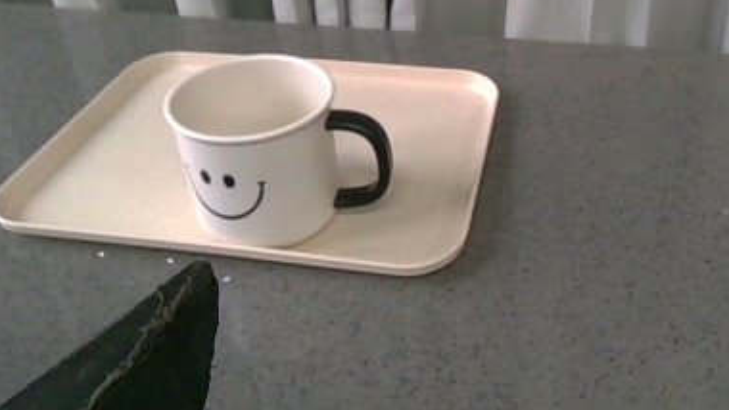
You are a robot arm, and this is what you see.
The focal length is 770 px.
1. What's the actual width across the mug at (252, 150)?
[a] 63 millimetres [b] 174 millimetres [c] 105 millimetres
c
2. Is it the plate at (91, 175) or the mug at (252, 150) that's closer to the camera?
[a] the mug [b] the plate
a
